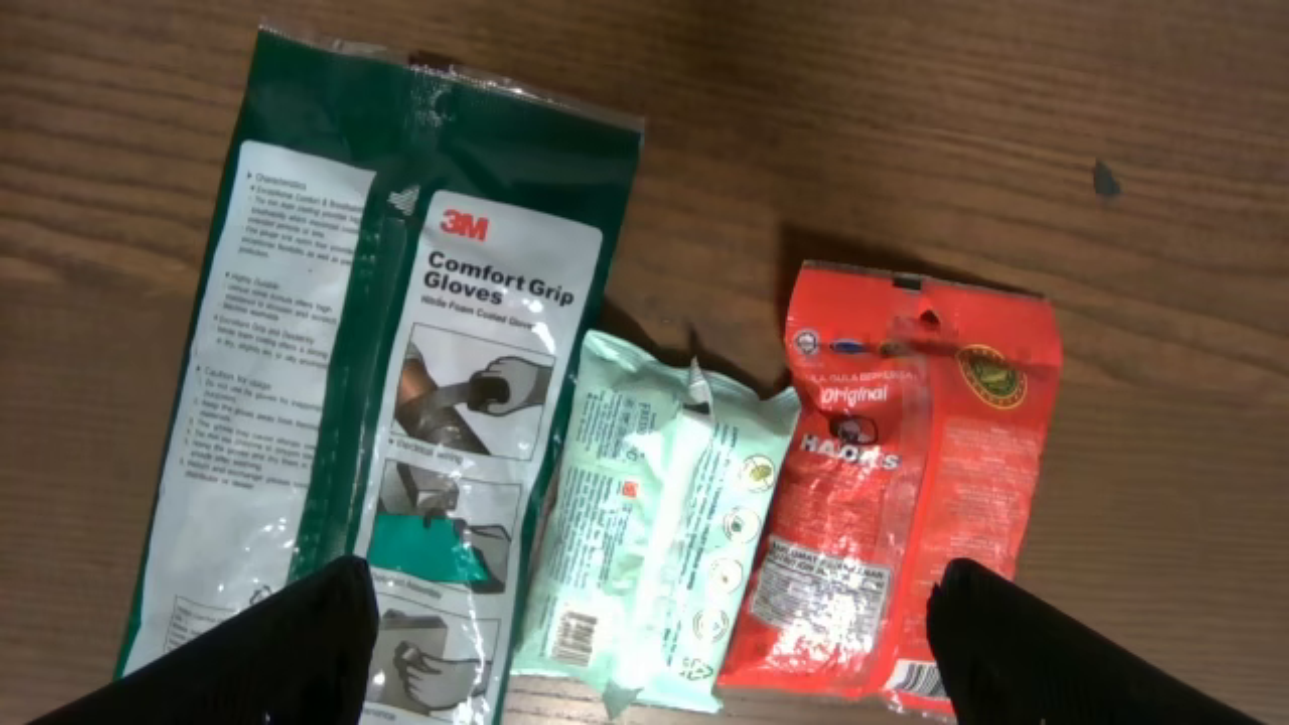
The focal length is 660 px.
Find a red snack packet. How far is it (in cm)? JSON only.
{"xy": [923, 355], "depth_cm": 23.3}
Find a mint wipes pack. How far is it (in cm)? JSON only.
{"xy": [677, 440], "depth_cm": 22.3}
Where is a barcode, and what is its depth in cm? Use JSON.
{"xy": [575, 633], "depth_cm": 22.7}
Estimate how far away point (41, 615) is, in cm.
22.9
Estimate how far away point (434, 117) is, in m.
0.230
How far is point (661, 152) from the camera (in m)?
0.244
